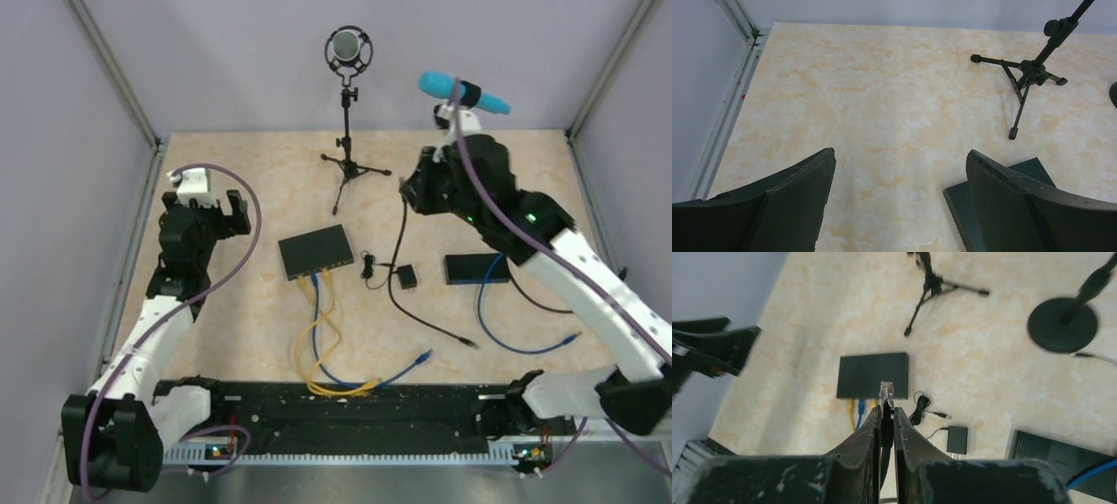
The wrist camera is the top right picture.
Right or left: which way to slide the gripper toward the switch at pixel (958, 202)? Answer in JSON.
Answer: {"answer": "right"}
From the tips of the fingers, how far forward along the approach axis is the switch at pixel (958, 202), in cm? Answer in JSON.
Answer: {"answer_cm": 4.1}
